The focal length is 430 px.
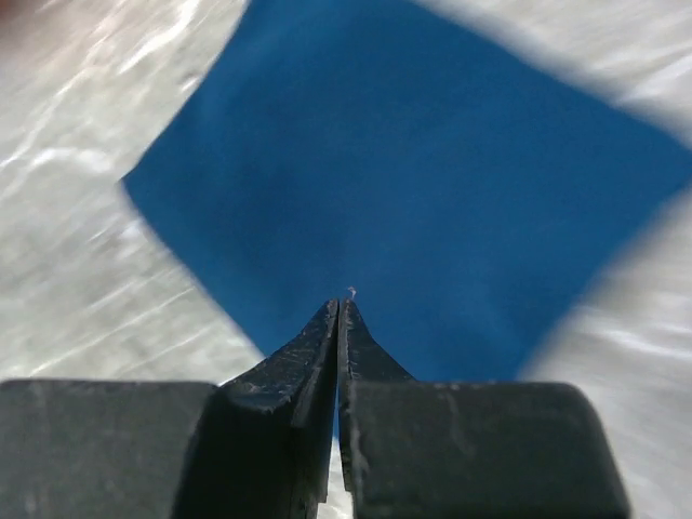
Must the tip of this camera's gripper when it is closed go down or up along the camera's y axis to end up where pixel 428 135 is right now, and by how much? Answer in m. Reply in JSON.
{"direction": "up", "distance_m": 0.083}

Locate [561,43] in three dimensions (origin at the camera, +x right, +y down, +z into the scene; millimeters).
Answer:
(102, -105, 207)

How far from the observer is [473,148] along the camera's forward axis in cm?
21.7

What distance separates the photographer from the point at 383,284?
0.23 metres

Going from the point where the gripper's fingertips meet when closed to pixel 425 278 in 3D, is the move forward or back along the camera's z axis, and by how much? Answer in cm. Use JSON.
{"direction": "forward", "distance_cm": 7.5}

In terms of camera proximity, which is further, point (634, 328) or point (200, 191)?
point (200, 191)

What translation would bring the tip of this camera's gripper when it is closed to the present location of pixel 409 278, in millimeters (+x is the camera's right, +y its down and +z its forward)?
(34, -7, 78)

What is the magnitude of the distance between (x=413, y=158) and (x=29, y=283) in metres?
0.40

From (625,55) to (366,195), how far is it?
140mm

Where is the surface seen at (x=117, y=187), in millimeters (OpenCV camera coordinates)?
(-196, -58, 349)

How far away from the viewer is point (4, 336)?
0.44m

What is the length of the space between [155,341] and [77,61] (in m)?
0.25

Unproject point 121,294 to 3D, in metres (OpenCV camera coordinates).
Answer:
(-0.196, 0.031, 0.355)

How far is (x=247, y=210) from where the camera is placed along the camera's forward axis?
27.3 centimetres

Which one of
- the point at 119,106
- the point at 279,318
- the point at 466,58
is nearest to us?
the point at 466,58

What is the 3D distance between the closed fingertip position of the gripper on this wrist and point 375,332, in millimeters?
91

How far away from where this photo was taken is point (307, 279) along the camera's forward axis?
0.25 m

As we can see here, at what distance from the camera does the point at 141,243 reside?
1.119 ft

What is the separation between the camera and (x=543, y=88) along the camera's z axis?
20.8cm

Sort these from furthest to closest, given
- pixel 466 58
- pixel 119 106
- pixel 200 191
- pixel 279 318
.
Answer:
pixel 119 106 > pixel 200 191 > pixel 279 318 > pixel 466 58

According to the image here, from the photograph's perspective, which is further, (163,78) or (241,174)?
(163,78)

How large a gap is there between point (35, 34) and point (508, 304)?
46.6 cm

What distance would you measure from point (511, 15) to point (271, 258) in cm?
18.9

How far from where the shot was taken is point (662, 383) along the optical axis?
0.20 meters

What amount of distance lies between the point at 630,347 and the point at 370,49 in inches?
8.12

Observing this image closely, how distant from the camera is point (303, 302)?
255mm
